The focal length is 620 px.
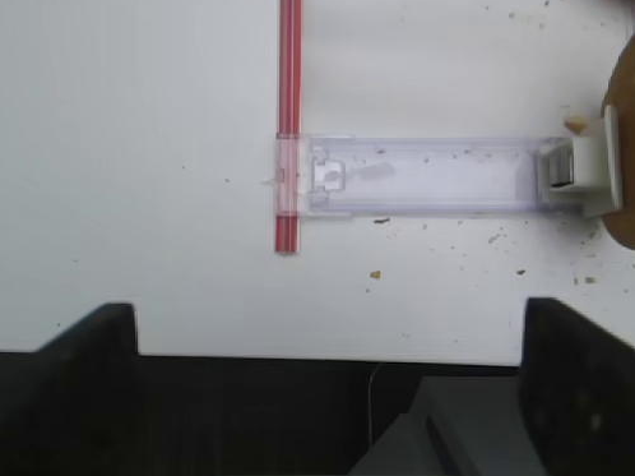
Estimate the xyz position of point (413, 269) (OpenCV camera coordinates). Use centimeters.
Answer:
(4.5, 1.5, 29.1)

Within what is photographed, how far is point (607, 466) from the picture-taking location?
9.1cm

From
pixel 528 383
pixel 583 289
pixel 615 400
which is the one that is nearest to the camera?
pixel 615 400

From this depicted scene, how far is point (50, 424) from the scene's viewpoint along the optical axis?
0.291 ft

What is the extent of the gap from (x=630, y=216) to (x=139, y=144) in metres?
0.216

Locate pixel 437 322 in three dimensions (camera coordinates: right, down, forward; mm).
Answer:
(55, 39, 289)

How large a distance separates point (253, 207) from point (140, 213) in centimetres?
5.4

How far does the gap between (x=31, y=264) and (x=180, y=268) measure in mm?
71

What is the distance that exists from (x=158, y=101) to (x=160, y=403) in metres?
0.511

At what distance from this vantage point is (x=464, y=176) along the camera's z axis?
29.1cm

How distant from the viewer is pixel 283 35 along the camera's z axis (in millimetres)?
298

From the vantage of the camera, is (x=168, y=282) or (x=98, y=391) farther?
(x=168, y=282)

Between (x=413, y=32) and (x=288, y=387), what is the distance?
51.2 centimetres

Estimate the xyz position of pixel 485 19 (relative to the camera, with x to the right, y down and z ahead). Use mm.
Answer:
(80, -104, 294)

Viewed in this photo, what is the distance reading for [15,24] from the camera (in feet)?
1.001

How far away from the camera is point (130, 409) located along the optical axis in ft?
0.390

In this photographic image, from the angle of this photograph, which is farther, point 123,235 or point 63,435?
point 123,235

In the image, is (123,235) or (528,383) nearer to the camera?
(528,383)

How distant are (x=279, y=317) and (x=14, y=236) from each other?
0.433 ft

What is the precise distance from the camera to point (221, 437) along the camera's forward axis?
73.7 cm

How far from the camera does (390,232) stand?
0.292 metres

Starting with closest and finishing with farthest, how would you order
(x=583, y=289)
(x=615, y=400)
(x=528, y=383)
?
(x=615, y=400) < (x=528, y=383) < (x=583, y=289)

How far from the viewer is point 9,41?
30.5cm
